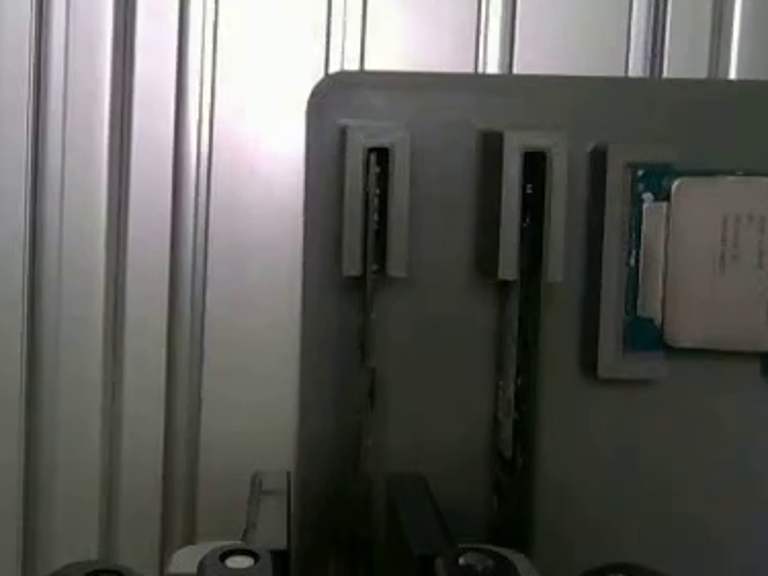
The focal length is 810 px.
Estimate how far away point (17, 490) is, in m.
0.223
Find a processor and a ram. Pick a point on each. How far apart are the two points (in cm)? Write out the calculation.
Processor: pixel (740, 263), depth: about 19.3 cm
Ram: pixel (371, 230), depth: about 18.7 cm
Difference across the image: about 9.0 cm
Depth difference = 19.3 - 18.7 = 0.6 cm
Straight-line distance = sqrt(difference across the image^2 + depth difference^2) = sqrt(9.0^2 + 0.6^2) = 9.0 cm
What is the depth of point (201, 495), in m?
0.220
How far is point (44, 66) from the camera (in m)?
0.219
